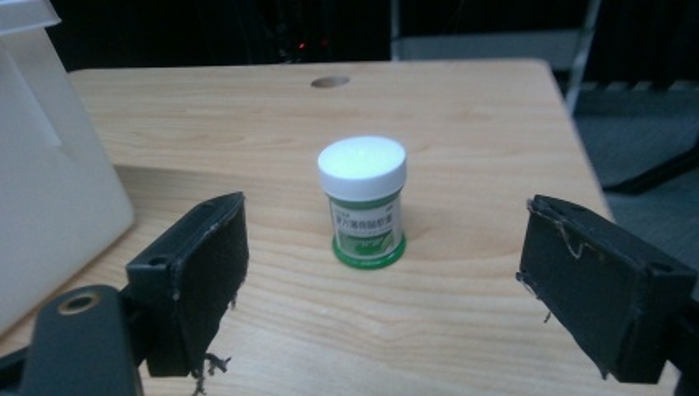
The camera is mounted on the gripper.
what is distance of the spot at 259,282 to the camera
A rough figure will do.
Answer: It's roughly 0.18 m from the lens.
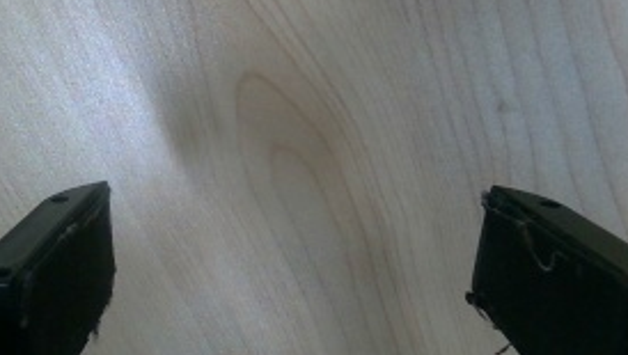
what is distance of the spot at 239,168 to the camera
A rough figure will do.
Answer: It's roughly 0.14 m from the lens.
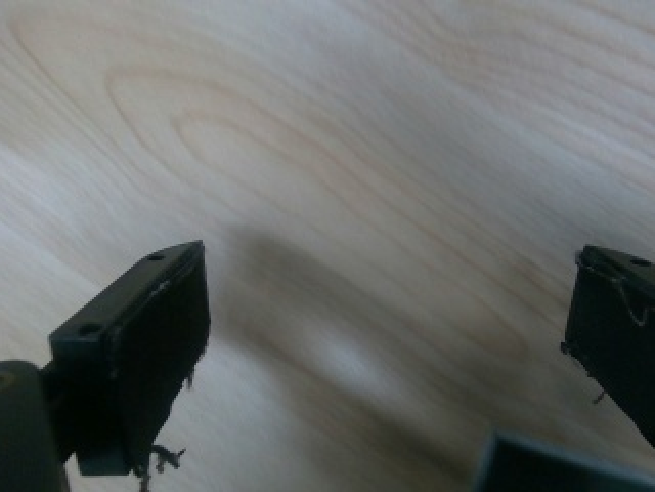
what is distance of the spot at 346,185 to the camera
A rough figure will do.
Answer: It's roughly 0.11 m from the lens.
